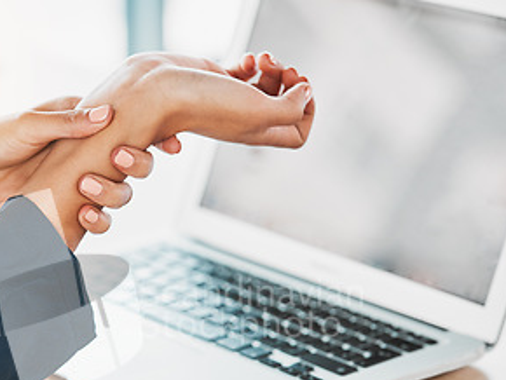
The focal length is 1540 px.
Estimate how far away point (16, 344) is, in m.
0.765
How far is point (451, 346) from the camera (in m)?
0.915
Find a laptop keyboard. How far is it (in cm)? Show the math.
Location: (260, 316)
Opposite edges: (135, 278), (431, 344)
Span in the image = sqrt((431 - 135)^2 + (344 - 278)^2) = 303 px
Actual span ≈ 18.5 cm
Depth = focal length * actual span / span in the image = 1540 * 18.5 / 303 = 94.0 cm
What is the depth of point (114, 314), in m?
0.946
